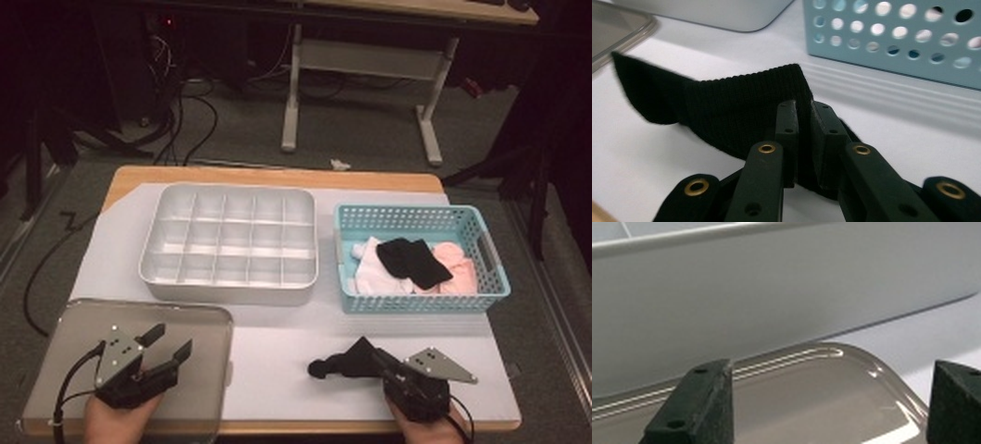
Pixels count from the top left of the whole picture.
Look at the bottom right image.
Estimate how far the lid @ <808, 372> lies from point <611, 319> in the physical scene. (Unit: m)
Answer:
0.099 m
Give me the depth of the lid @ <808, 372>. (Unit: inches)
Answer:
8.3 in
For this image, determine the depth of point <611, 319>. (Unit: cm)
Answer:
16.3 cm
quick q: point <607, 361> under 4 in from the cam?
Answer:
no
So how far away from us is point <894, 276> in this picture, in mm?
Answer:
227 mm
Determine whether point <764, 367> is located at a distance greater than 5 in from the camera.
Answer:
yes
